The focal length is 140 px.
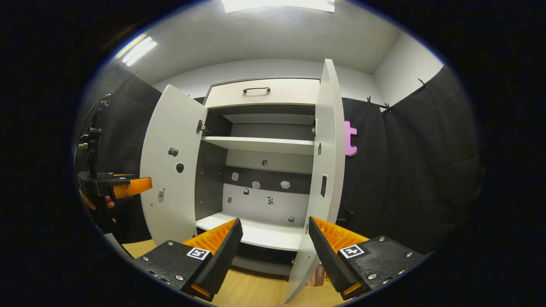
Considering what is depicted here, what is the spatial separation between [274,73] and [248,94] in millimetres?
1642

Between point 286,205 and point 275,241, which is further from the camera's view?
point 286,205

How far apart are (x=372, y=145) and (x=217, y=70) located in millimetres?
2284

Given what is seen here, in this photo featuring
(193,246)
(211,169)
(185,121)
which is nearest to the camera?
(193,246)

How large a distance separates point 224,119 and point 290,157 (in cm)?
37.3

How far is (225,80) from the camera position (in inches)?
63.26

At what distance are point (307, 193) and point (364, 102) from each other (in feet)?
2.561

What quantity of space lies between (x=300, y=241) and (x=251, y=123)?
2.042ft

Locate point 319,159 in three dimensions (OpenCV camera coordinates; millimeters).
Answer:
(92, 7, 269)

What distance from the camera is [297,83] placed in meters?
0.431

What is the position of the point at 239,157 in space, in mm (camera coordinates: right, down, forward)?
(-167, 4, 637)

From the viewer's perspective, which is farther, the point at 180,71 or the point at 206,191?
the point at 180,71

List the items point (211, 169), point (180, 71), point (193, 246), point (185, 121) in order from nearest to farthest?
1. point (193, 246)
2. point (185, 121)
3. point (211, 169)
4. point (180, 71)

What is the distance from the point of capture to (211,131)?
1.752 feet

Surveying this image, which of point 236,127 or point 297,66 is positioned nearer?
point 236,127

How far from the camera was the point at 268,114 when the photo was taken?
1.703 feet

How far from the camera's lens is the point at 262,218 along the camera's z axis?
0.574 m

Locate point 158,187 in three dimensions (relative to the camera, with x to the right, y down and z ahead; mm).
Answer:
(-363, 111, 306)

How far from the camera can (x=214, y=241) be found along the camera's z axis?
0.085 m

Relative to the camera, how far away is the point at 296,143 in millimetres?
401

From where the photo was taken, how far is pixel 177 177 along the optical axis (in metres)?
0.384

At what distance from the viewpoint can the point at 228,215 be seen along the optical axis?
58.1cm

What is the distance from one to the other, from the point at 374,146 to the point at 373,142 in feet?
0.109
